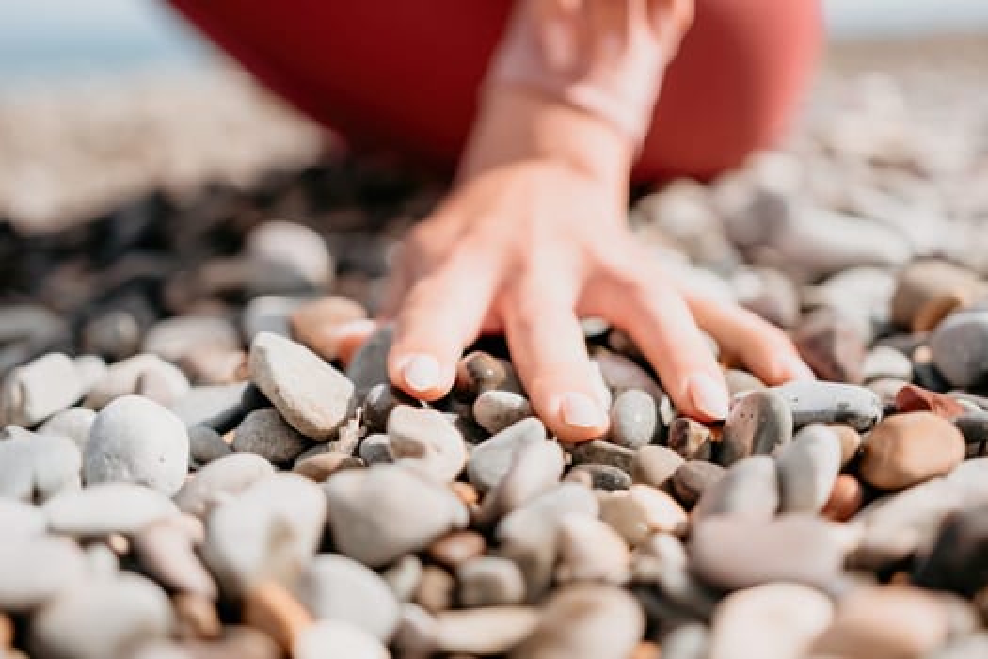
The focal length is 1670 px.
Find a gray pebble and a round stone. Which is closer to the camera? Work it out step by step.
Gray pebble: pixel (388, 513), depth ~ 44.0 cm
Round stone: pixel (300, 385), depth ~ 51.1 cm
Compare the depths: 44.0 < 51.1
Closer: gray pebble
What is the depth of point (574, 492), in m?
0.455
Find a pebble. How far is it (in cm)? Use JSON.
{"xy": [764, 550], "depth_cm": 42.7}
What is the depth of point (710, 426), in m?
0.512
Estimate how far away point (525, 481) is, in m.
0.457
